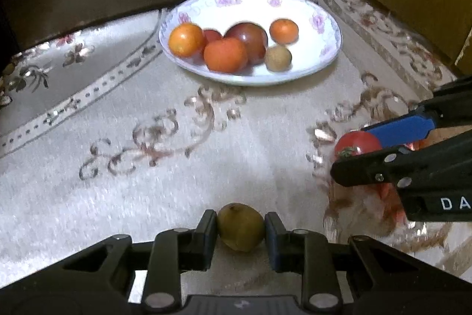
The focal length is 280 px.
For a two-finger grasp, how wide is the small brownish-green fruit at x=241, y=230? Use cm. 2.7 cm
Depth reading at the white flowered bowl at x=216, y=9? Use cm. 29.6 cm
